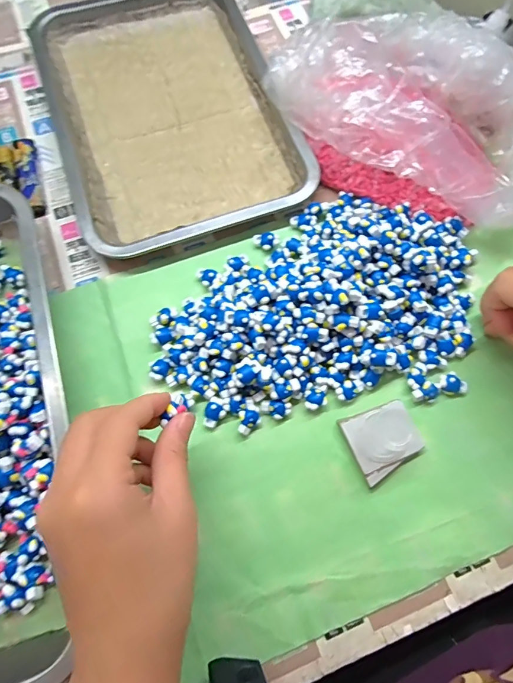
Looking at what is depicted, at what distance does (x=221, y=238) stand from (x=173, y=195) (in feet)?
0.206

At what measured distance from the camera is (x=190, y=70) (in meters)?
0.405

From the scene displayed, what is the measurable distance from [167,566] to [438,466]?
19.9 cm

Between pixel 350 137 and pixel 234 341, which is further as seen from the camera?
pixel 350 137

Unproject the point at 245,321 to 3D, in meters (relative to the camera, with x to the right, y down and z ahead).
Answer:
(-0.007, -0.014, 0.275)

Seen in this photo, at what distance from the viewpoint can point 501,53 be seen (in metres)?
0.294

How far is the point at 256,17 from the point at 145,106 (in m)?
0.176

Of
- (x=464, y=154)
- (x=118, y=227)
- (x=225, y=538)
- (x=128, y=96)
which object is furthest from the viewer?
(x=128, y=96)

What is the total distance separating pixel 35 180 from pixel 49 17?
19.2cm

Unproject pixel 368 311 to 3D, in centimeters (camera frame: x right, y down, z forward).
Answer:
(8.3, -2.2, 27.8)

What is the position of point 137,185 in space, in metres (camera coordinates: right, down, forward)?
(-0.110, -0.144, 0.361)

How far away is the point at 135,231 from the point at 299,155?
0.537 ft

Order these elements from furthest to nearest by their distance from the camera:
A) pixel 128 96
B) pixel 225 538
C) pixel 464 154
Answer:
pixel 128 96
pixel 464 154
pixel 225 538

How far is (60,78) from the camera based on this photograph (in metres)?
0.392

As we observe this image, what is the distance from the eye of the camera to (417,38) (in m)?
0.340

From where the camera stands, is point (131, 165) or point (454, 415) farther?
point (131, 165)

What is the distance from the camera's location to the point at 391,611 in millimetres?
246

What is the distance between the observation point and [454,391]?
285mm

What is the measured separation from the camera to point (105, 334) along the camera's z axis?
0.313 metres

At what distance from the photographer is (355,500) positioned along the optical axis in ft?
0.874

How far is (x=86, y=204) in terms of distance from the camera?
1.093 feet

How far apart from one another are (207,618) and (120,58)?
0.515 metres

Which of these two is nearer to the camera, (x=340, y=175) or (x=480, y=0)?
(x=340, y=175)
